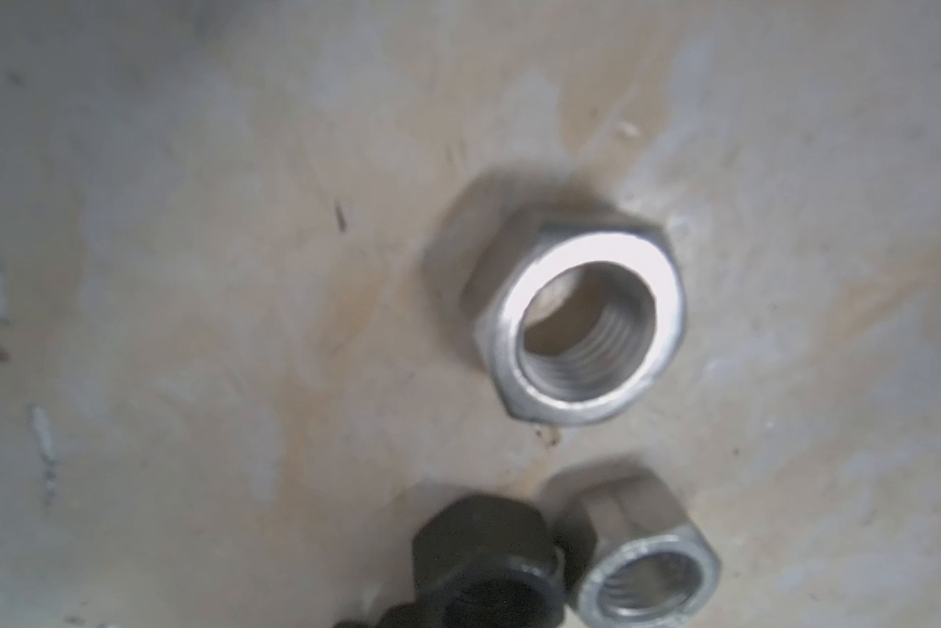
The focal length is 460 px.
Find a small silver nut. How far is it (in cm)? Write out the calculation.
Location: (641, 525)
Endpoints: (580, 493), (677, 626)
Size in the image = √((677 - 580)² + (626 - 493)²) = 165 px
True size ≈ 2.7 cm
Depth = focal length · true size / size in the image = 460 · 2.7 / 165 = 7.5 cm
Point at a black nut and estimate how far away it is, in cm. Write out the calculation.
Location: (487, 570)
Endpoints: (417, 596), (556, 553)
Size in the image = √((556 - 417)² + (596 - 553)²) = 145 px
True size ≈ 2.3 cm
Depth = focal length · true size / size in the image = 460 · 2.3 / 145 = 7.3 cm
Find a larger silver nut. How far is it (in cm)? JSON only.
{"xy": [573, 295], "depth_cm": 6.2}
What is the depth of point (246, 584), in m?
0.09
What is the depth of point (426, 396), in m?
0.07
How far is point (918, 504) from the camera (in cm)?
8.7
